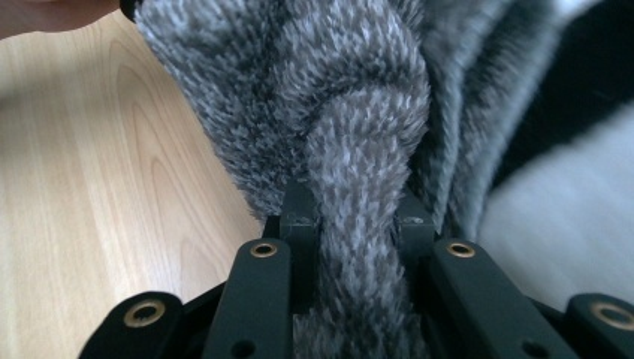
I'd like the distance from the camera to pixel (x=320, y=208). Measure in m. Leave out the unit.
0.080
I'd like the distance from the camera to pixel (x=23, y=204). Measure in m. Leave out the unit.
0.207
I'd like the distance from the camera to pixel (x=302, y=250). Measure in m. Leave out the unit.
0.075
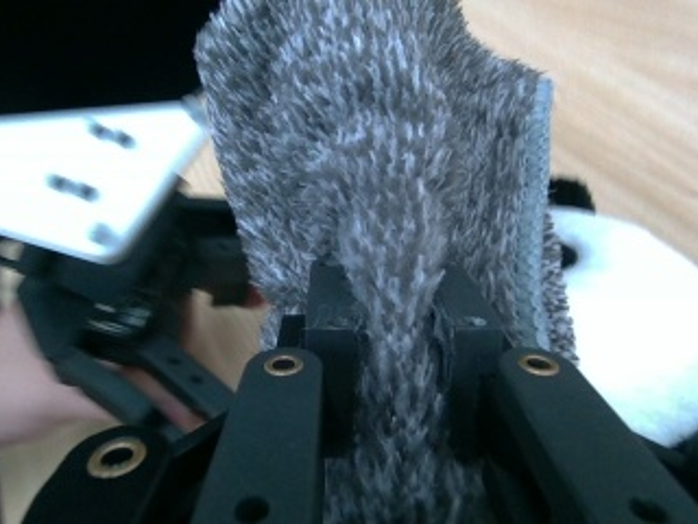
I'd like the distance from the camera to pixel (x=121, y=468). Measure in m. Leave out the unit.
0.055
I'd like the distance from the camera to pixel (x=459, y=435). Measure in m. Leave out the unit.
0.077
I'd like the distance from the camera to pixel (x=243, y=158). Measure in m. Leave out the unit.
0.109
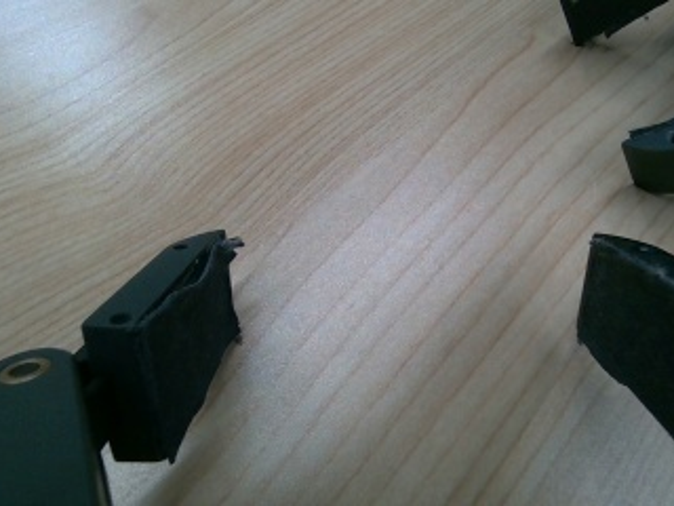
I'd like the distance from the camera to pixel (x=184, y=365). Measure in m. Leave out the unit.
0.073
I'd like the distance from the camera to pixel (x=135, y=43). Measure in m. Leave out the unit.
0.146
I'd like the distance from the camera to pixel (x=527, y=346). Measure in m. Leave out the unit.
0.103
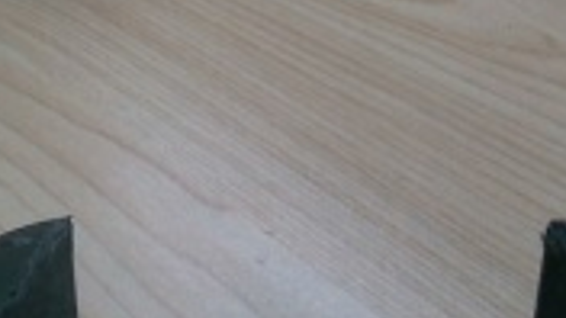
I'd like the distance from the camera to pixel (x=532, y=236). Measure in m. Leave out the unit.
0.163
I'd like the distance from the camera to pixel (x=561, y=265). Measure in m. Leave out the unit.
0.093
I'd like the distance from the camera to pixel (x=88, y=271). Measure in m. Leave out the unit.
0.166
